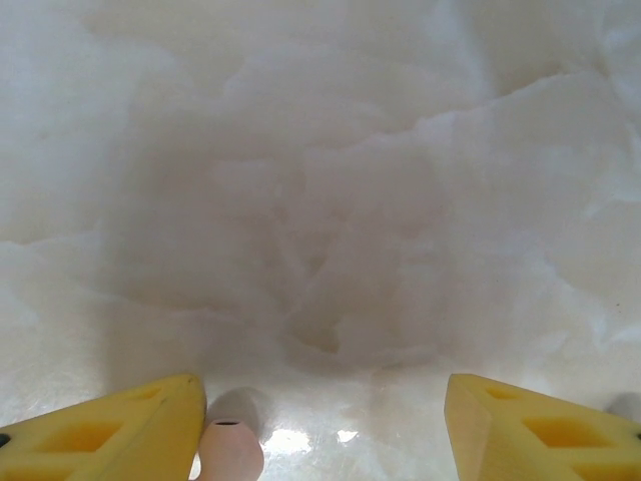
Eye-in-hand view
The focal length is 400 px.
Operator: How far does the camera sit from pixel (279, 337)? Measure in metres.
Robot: 0.095m
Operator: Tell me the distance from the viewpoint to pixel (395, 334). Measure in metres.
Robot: 0.100m
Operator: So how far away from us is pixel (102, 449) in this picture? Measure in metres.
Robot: 0.061m
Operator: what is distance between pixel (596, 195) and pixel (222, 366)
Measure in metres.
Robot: 0.107m
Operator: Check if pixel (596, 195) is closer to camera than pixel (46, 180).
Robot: no
